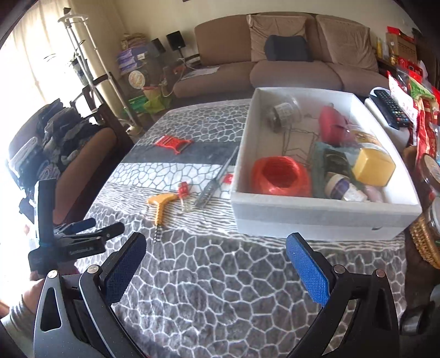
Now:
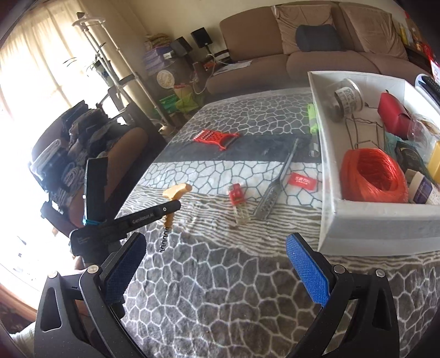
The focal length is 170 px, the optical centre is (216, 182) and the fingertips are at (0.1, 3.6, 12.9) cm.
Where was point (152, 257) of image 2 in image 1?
[120, 240]
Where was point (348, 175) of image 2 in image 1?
[254, 175]
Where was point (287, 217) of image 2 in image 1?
[219, 207]
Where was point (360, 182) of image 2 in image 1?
[262, 180]
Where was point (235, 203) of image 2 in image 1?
[182, 196]
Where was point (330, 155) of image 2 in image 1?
[237, 162]
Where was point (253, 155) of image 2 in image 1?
[200, 159]
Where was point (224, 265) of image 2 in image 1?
[172, 241]
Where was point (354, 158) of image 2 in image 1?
[262, 163]
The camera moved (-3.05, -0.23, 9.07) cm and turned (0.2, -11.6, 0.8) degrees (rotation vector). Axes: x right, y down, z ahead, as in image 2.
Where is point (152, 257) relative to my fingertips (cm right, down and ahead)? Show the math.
In image 1: (120, 240)
Lens distortion: large, but it mostly cancels out here
With the camera's turn undone = (120, 240) rotated by (-0.2, 11.6, -0.8) degrees = (162, 237)
Parallax in y = 237 − 257 = -20 px
Pixels from centre = 237 − 182 = 55 px
Depth = (focal length × move down − pixels from centre × move ahead) ÷ parallax = (170 × (-0.23) − 55 × 9.07) ÷ (-20) = (-39.1 − 498.85) ÷ (-20) = -537.95 ÷ (-20) = 26.9 cm
Right of the camera ≈ -11.4 cm
Down from the camera ≈ 13.5 cm
Offset = (right, down, depth) − fingertips = (-11.4, 13.5, 26.9) − (0.1, 3.6, 12.9) = (-11.5, 9.9, 14.0) cm
Between the fingers? no
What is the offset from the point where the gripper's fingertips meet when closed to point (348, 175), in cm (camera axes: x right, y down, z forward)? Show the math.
In image 1: (254, 175)
Lens distortion: too large to triangulate
Depth by eye ≈ 13.1 cm
Right of the camera ≈ 13.2 cm
Down from the camera ≈ -0.7 cm
Offset = (right, down, depth) − fingertips = (13.2, -0.7, 13.1) − (0.1, 3.6, 12.9) = (13.1, -4.3, 0.2) cm
Between the fingers? no
